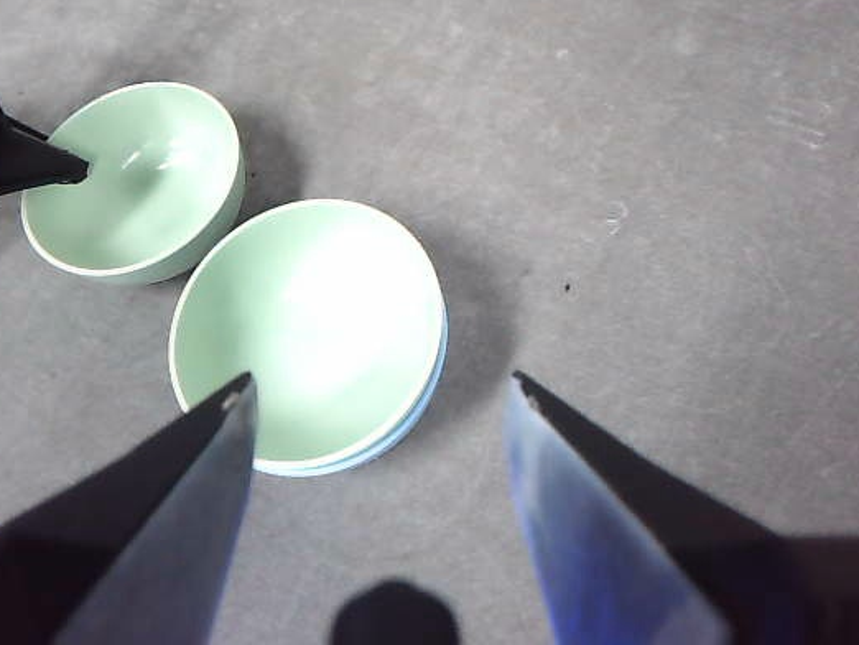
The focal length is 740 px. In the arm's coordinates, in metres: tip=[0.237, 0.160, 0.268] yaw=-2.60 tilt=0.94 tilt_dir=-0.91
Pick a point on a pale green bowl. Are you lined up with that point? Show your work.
Pale green bowl: at (160, 196)
Where the gripper would land if lowered vertically: (466, 594)
Gap right in the picture ≈ -0.187 m
Gap up in the picture ≈ 0.241 m
Picture right, in the arm's axes = (cos(yaw), sin(yaw)) = (cos(-2.60), sin(-2.60)) = (-0.857, -0.516)
Picture up, in the arm's axes = (-sin(yaw), cos(yaw)) = (0.516, -0.857)
Move = gap right × picture right + gap up × picture up = -0.187 × (-0.857, -0.516) + 0.241 × (0.516, -0.857) = (0.285, -0.110) m
Goal = tip + move = (0.237, 0.160) + (0.285, -0.110) = (0.522, 0.050) m
Length of the move = √(0.285² + (-0.110)²) = 0.305 m
Lined up (within 0.02 m)? 0.305 ≥ 0.02, so no
